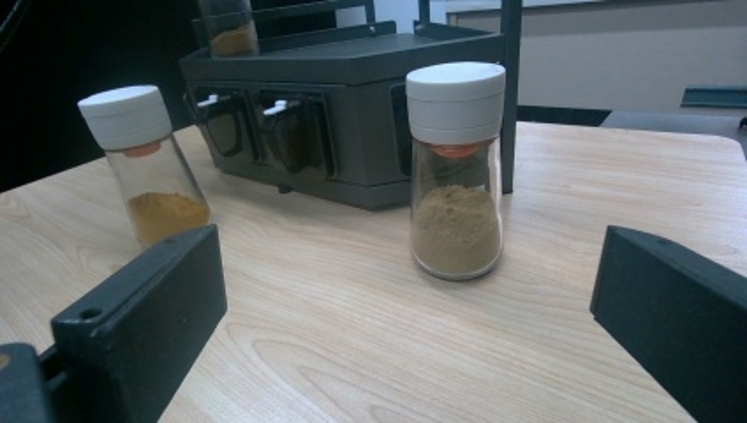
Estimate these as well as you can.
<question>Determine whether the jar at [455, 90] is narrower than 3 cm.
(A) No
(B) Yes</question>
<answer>(A) No</answer>
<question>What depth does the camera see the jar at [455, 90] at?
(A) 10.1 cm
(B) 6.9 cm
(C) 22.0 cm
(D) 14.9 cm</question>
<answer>(C) 22.0 cm</answer>
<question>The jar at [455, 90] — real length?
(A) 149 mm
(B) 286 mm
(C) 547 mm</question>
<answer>(A) 149 mm</answer>
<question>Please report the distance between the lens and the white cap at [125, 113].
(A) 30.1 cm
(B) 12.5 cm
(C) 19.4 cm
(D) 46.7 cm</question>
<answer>(A) 30.1 cm</answer>
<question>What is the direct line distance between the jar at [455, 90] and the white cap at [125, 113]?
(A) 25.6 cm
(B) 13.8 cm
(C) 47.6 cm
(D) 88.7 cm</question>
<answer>(A) 25.6 cm</answer>
